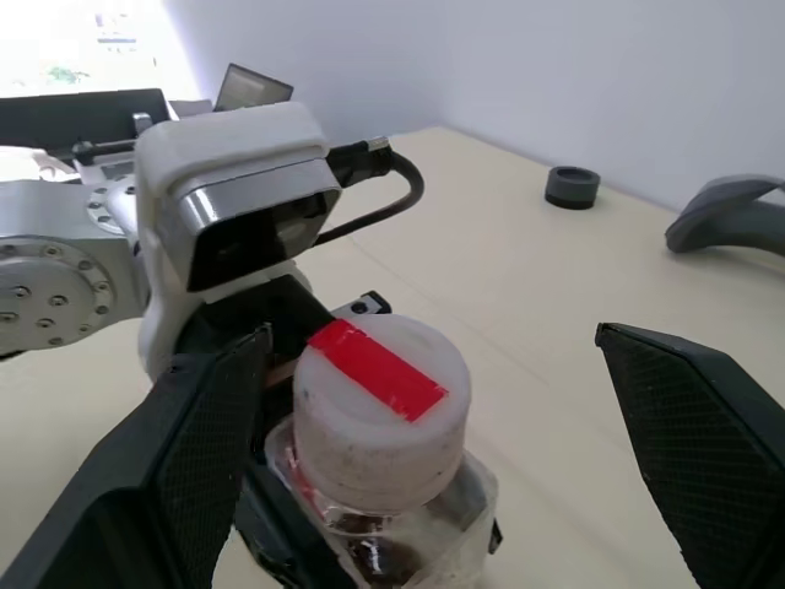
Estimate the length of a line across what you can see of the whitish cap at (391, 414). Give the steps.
True span ≈ 3.7 cm
Edge pixels: (294, 414), (466, 414)
Span in the image = 466 - 294 = 172 px
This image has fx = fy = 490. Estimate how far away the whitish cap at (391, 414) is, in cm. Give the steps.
Distance from the camera = focal length * true span / span in the image = 490 * 3.7 / 172 = 10.5 cm
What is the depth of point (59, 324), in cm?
19.6
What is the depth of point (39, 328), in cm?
19.3
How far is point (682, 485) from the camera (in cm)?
7.5
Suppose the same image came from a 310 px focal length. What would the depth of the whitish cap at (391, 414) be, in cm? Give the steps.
Distance from the camera = focal length * true span / span in the image = 310 * 3.7 / 172 = 6.7 cm
